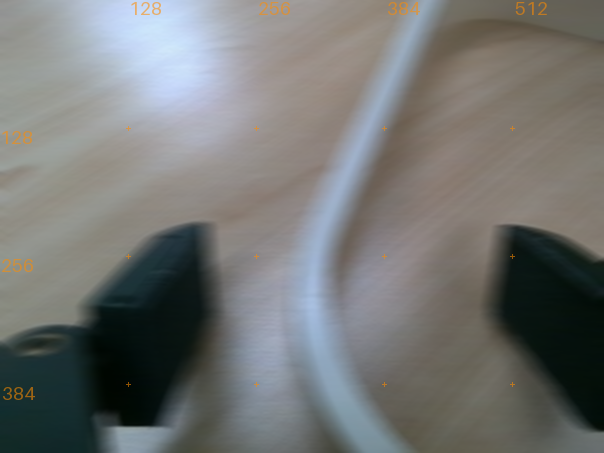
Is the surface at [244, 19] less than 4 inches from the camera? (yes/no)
No
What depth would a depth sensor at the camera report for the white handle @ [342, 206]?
3.2 inches
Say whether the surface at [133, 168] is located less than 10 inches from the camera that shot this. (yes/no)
Yes
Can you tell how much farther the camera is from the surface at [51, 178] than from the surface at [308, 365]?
2.6 inches
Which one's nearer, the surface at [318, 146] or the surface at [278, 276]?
The surface at [278, 276]
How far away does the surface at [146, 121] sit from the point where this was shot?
5.4 inches
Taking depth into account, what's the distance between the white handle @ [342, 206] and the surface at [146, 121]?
3.4 inches
